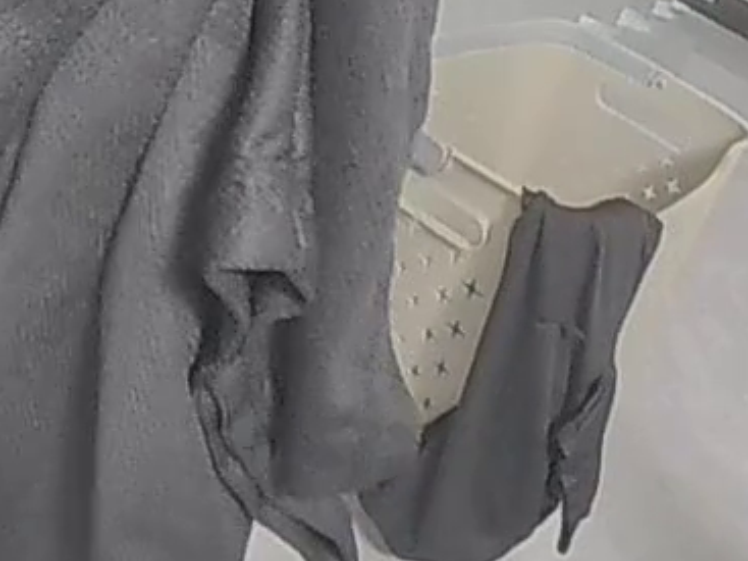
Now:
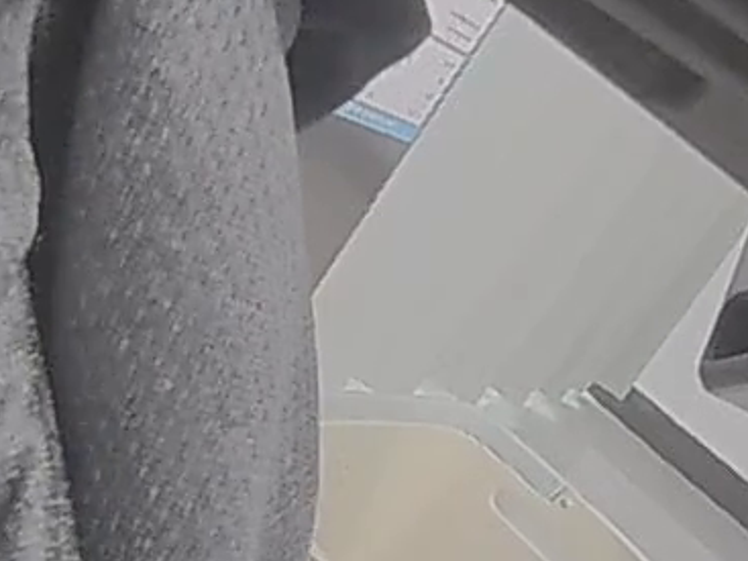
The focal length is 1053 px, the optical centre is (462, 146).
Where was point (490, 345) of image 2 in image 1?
out of view
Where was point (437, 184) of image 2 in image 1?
out of view
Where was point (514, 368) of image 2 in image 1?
out of view
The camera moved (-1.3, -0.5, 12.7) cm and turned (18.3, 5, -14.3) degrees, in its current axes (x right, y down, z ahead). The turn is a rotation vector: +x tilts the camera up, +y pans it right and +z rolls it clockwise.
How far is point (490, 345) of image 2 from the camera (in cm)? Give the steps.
In image 1: out of view, so can't triangulate
Depth by eye ~ 193.4 cm
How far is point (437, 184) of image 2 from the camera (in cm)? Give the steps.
In image 1: out of view, so can't triangulate
Depth by eye ~ 150.9 cm
